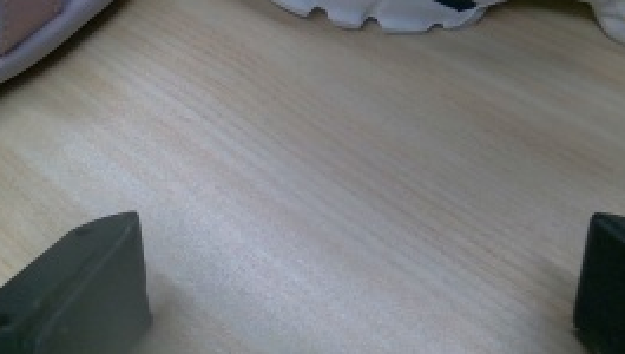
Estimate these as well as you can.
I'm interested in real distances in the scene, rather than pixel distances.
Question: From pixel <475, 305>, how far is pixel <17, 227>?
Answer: Approx. 0.097m.

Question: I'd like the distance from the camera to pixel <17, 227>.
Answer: Approx. 0.109m.

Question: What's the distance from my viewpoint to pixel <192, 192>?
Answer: Approx. 0.114m.

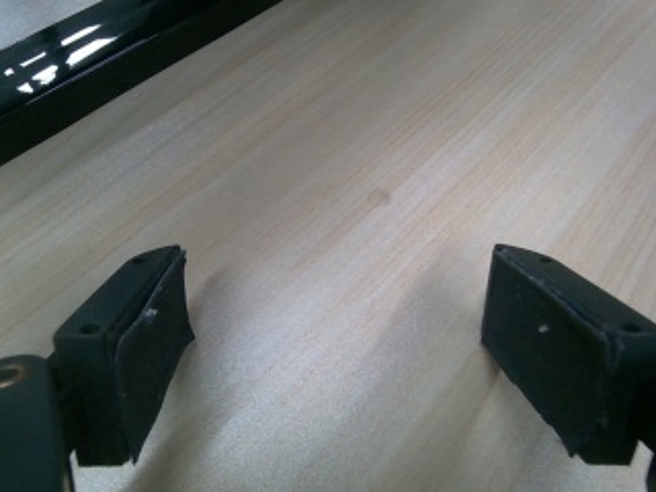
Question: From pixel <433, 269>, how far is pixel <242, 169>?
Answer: Approx. 0.060m.

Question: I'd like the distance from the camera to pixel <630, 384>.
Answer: Approx. 0.064m.

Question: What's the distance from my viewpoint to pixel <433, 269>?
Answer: Approx. 0.118m.

